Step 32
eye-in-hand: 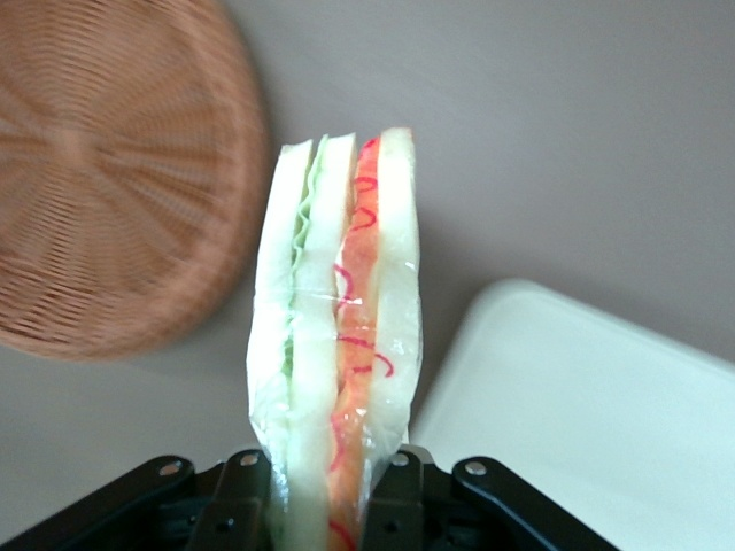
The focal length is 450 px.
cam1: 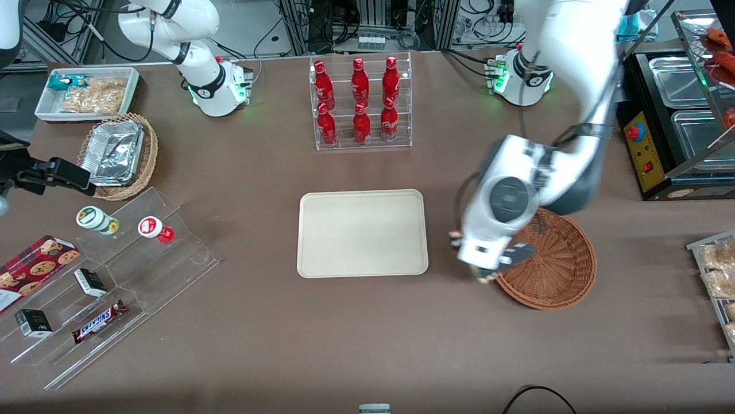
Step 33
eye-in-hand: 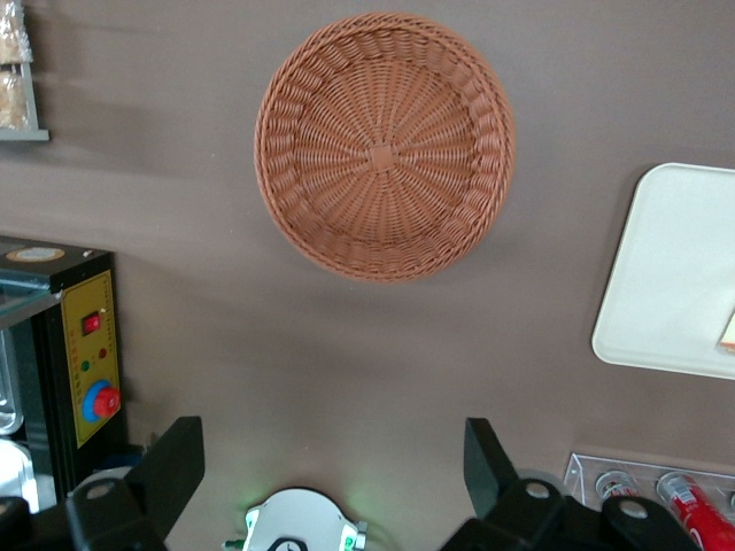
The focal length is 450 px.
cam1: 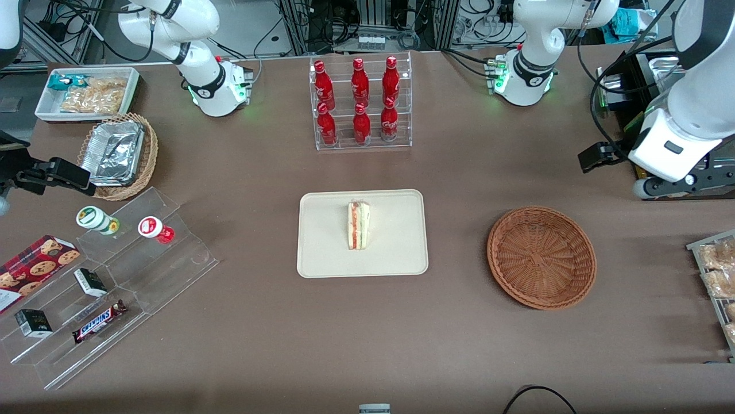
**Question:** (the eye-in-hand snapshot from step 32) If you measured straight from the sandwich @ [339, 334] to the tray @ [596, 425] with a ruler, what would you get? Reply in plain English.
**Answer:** In the real scene, the sandwich @ [339, 334] and the tray @ [596, 425] are separated by 0.294 m, point to point.

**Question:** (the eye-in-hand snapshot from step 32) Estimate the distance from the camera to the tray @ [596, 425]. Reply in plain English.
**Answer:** From the lens, the tray @ [596, 425] is about 0.333 m away.

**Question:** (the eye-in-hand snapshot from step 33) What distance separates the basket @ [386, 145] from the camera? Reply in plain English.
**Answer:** The depth of the basket @ [386, 145] is 0.532 m.

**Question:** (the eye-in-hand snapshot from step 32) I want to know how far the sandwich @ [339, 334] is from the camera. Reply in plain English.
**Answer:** The sandwich @ [339, 334] lies at roughly 0.120 m from the camera.

